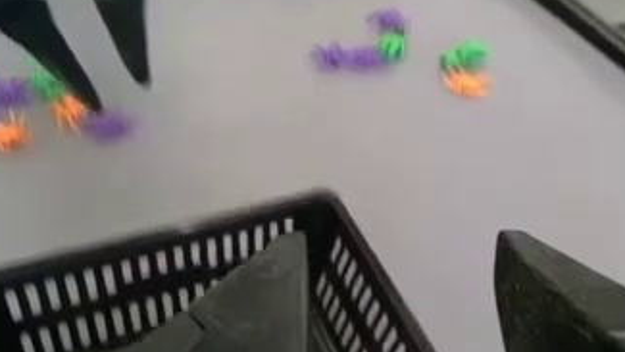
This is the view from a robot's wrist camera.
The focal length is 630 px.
### Splitting the image with a vertical line between the orange spider at (6, 135) and the spiky purple spider at (104, 125), is the spiky purple spider at (104, 125) in the right or left part?
right

### If the spiky purple spider at (104, 125) tows the orange spider at (6, 135) behind it, which way is the pair heading in the image, left or right?
right

